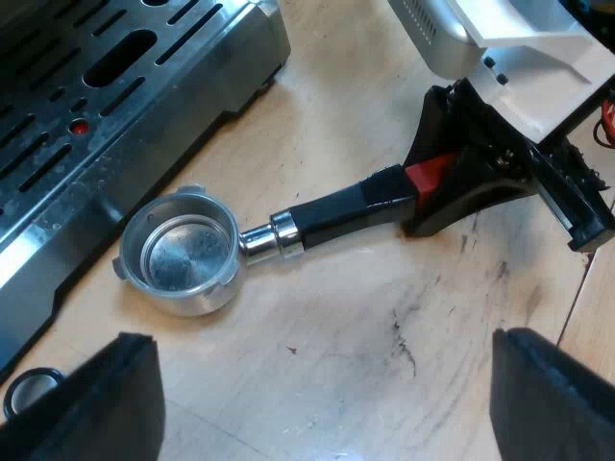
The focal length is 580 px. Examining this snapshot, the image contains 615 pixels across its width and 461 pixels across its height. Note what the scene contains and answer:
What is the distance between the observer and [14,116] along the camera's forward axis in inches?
12.61

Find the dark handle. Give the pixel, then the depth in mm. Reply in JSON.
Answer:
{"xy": [336, 216], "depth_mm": 302}

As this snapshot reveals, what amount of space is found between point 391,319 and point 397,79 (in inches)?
7.67

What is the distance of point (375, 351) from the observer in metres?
0.319

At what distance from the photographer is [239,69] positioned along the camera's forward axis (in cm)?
37.2

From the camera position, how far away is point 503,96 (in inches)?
10.22

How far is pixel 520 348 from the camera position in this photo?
0.106 m

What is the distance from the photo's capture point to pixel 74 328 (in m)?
0.317

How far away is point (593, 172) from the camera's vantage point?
0.280m

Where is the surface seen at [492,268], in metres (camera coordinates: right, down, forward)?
(0.106, 0.014, 0.350)

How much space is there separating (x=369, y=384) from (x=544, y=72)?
17.3cm

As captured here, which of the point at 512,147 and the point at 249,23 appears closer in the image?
the point at 512,147

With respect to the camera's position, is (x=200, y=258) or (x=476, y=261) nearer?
(x=200, y=258)

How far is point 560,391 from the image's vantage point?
0.092 metres

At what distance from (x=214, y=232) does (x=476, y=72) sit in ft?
0.510

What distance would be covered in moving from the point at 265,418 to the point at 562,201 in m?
0.177

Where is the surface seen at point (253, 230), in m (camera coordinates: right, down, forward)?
(-0.033, -0.008, 0.308)

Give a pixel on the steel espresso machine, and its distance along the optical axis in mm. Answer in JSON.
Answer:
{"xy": [115, 106], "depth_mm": 330}

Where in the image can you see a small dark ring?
[27, 389]

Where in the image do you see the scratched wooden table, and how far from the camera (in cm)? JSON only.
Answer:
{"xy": [384, 327], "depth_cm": 32.7}

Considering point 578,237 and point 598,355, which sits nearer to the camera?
point 578,237

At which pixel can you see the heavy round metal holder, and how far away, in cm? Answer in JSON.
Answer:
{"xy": [183, 253], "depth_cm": 31.9}
